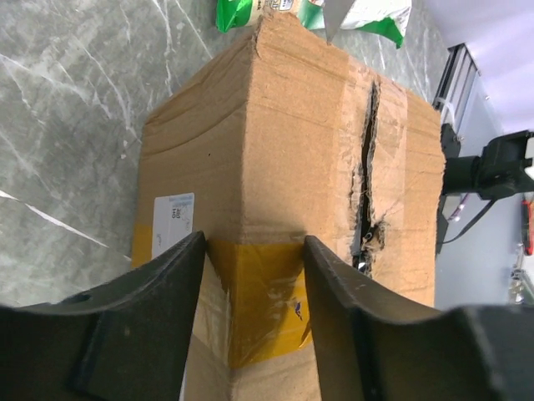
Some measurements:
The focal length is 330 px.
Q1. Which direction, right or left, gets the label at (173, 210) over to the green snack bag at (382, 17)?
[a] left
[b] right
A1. b

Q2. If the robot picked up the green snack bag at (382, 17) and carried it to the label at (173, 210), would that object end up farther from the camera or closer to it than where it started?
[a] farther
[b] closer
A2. b

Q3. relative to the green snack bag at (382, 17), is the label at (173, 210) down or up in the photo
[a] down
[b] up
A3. a

